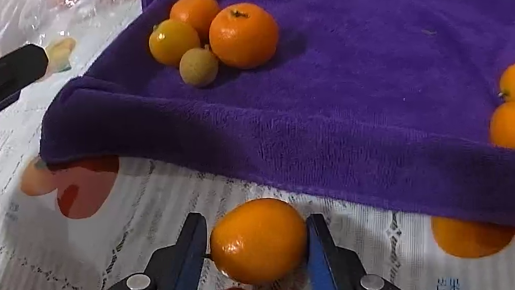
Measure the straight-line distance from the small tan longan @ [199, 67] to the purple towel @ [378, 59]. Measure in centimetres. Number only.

10.7

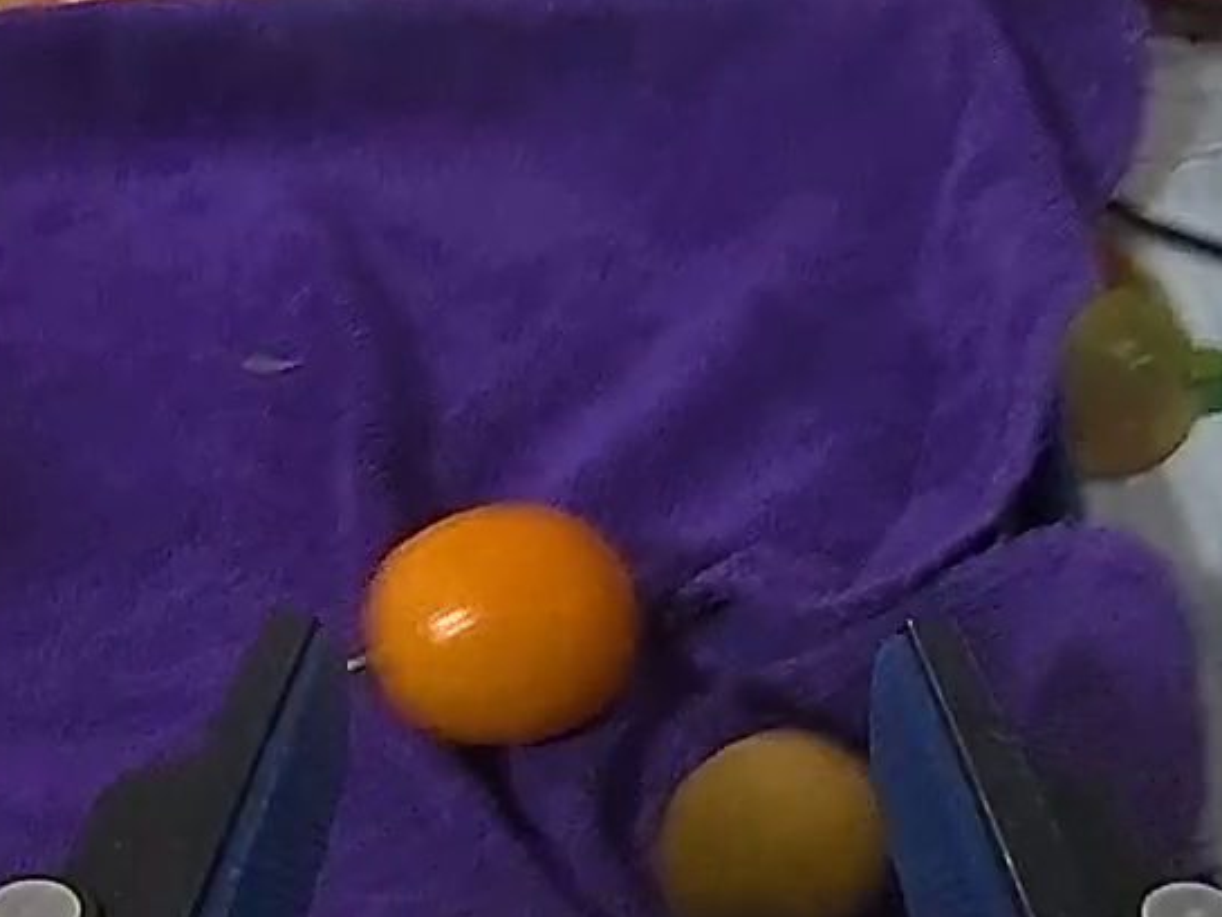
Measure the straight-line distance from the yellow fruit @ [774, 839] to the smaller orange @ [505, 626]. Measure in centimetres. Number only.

4.2

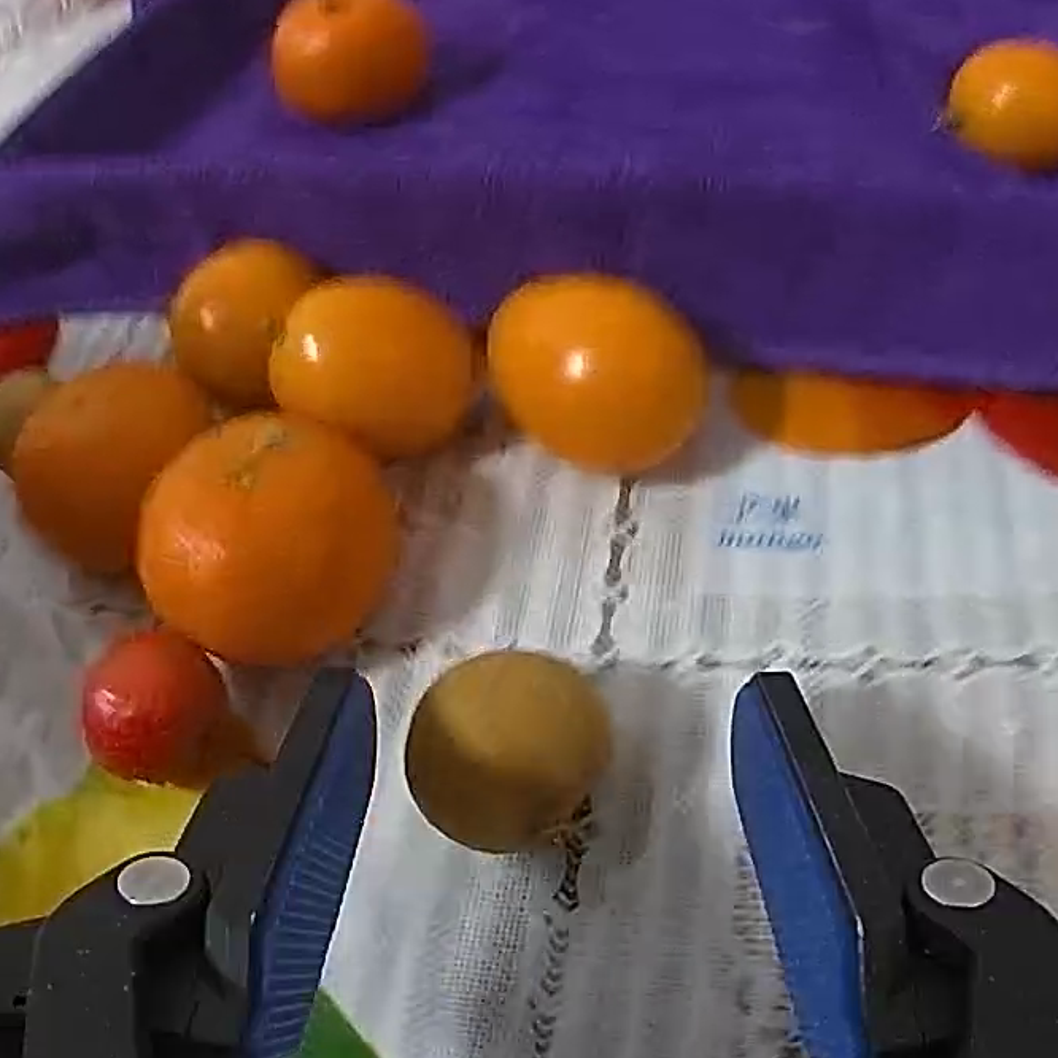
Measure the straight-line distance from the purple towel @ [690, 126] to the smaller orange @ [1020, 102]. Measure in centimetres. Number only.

8.0

